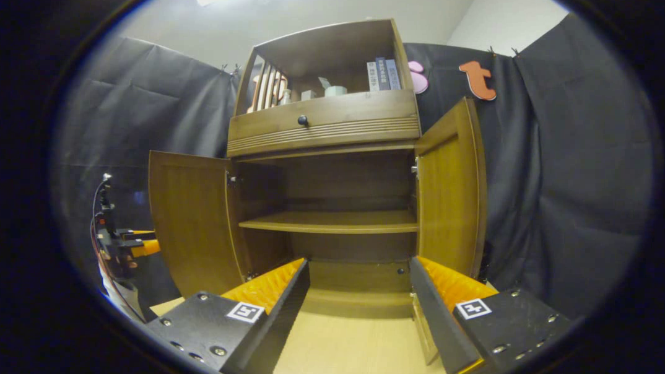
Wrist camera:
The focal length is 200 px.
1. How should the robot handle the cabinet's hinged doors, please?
It should swing them slowly by their free edges and avoid forcing the hinges.
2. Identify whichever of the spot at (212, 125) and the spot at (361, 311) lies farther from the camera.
the spot at (212, 125)
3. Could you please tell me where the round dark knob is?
The round dark knob is on the front of the drawer, below the open top compartment.
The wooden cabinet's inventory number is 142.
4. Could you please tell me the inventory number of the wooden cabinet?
It is 142.
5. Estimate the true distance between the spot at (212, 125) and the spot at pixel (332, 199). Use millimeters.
663 mm
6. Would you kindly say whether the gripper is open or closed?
The gripper is open, with its two jaws spread apart.
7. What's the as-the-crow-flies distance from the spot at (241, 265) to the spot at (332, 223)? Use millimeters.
312 mm
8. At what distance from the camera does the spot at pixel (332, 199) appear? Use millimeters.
817 mm
